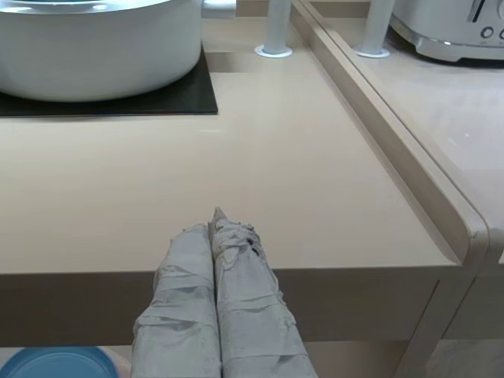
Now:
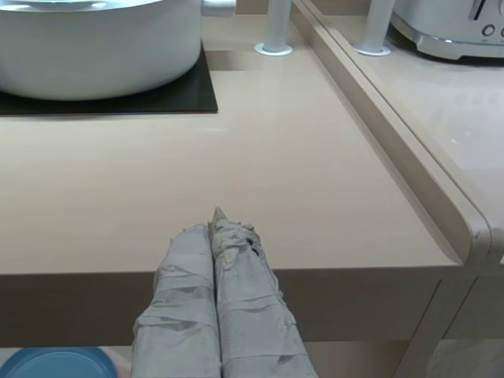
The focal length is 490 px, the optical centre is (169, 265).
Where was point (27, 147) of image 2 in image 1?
[28, 148]
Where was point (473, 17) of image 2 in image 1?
[471, 19]
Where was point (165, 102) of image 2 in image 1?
[165, 104]
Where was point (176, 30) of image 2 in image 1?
[176, 32]
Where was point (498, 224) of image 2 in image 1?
[496, 225]
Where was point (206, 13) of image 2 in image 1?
[206, 15]
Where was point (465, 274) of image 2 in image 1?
[463, 274]
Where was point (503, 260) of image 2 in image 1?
[501, 260]
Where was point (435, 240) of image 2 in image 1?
[434, 241]
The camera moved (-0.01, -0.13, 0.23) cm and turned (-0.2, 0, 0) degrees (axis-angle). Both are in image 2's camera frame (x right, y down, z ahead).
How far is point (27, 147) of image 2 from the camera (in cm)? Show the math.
Match in image 1: (28, 148)
Lens distortion: small
Without the rotation = (28, 148) rotated by (0.2, 0, 0) degrees = (28, 146)
Parallax in x = 28 - 27 = 1 px, too small to triangulate
Estimated depth ~ 50.5 cm
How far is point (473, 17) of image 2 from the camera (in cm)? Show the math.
Match in image 1: (471, 19)
Lens distortion: too large to triangulate
Estimated depth ~ 63.9 cm
